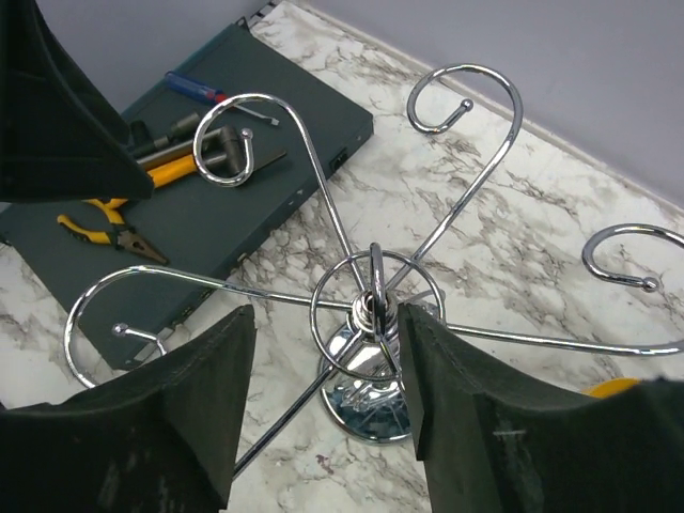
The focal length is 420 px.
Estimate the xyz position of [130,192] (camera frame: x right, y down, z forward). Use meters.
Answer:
(-0.128, -0.040, 0.249)

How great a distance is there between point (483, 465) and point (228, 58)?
668 mm

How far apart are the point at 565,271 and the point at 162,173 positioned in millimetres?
512

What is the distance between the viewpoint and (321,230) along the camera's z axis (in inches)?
21.58

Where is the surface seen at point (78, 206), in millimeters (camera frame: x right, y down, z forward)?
(-348, -69, 541)

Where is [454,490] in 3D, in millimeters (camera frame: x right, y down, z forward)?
(22, 45, 82)

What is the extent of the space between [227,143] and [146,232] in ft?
0.49

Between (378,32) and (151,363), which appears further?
(378,32)

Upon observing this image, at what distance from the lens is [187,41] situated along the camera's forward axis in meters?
0.68

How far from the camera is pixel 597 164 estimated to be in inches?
21.53

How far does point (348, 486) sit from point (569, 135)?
52.0 cm

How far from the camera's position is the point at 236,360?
12.1 cm

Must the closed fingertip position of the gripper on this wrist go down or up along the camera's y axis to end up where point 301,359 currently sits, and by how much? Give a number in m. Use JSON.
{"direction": "down", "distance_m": 0.098}

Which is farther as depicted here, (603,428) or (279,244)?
(279,244)

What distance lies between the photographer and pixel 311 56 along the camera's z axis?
25.93 inches

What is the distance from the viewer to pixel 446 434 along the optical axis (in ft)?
0.29

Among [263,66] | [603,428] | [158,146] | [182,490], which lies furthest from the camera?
[263,66]

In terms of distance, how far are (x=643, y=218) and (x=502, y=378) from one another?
0.56 metres

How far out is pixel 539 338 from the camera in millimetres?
465

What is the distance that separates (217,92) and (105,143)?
0.39 metres

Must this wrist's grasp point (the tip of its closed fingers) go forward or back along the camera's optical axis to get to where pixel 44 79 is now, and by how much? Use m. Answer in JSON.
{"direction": "forward", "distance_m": 0.042}

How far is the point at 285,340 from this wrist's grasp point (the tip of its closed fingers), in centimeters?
36.7

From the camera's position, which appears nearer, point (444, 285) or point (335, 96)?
point (444, 285)

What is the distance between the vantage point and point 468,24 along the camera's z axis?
21.14 inches

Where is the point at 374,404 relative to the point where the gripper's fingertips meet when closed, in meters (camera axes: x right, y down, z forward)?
(0.038, 0.138, 0.304)

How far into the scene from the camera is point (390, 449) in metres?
0.45

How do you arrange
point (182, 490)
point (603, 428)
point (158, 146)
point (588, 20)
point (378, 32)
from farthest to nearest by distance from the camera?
point (378, 32), point (158, 146), point (588, 20), point (182, 490), point (603, 428)
